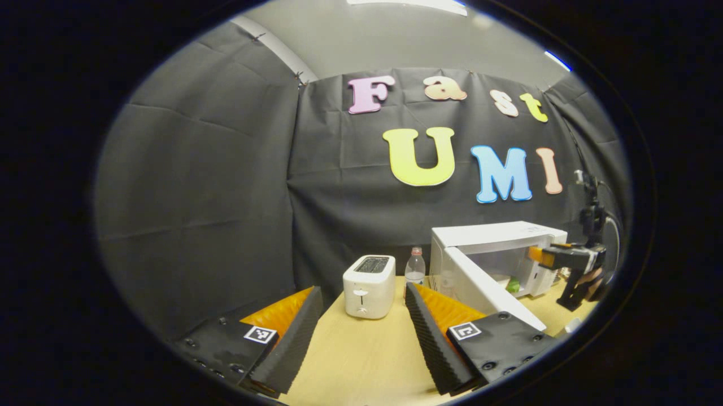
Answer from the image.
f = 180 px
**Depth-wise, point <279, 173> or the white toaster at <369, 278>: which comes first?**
the white toaster at <369, 278>

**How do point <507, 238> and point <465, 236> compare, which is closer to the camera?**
point <507, 238>

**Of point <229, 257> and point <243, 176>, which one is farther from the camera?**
point <243, 176>

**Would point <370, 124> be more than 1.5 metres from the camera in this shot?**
no

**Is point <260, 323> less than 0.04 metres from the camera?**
no

